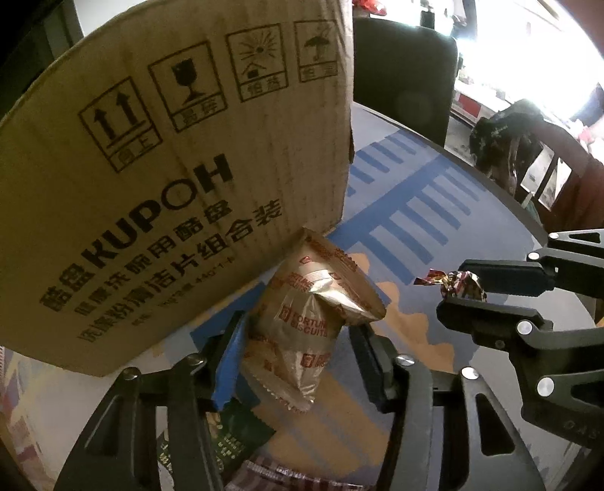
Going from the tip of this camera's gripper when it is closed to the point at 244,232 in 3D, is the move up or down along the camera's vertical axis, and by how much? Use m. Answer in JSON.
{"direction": "up", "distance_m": 0.046}

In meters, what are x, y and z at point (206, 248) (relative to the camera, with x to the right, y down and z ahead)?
(-0.042, -0.004, 0.099)

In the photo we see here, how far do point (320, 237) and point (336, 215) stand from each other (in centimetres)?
3.2

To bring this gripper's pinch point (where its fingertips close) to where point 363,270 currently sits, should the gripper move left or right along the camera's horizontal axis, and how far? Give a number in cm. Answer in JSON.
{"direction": "right", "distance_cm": 4.2}

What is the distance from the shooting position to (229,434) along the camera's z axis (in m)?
0.09

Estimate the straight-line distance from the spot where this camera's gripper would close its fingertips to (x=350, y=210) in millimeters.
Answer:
90

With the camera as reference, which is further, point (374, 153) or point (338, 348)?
point (374, 153)

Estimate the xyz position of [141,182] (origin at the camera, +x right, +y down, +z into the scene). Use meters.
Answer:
(-0.049, -0.023, 0.058)

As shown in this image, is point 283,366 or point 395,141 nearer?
point 283,366

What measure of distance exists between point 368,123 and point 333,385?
0.26 m

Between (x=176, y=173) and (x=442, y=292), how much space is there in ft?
0.41

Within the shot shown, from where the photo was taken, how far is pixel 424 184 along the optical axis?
0.585 feet

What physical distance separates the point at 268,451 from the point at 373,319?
9.7 centimetres

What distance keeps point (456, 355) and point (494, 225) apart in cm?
12.4

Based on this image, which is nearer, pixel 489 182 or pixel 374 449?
pixel 374 449

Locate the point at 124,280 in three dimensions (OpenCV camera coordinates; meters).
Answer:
(-0.075, 0.010, 0.079)

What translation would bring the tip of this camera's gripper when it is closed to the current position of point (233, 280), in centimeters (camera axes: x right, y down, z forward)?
(-3.9, -2.1, 0.3)

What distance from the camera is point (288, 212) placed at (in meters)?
0.12

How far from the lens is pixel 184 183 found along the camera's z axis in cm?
6.8

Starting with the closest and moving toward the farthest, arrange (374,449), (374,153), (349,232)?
1. (374,449)
2. (349,232)
3. (374,153)

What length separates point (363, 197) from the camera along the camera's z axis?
17.7 centimetres

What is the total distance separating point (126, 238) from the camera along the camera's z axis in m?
0.07

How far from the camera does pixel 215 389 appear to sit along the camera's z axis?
0.211ft

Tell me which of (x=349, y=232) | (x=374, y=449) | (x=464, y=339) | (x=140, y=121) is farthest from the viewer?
(x=349, y=232)

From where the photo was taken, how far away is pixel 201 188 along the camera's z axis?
0.244ft

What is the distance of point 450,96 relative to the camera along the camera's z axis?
0.35m

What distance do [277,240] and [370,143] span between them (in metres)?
0.16
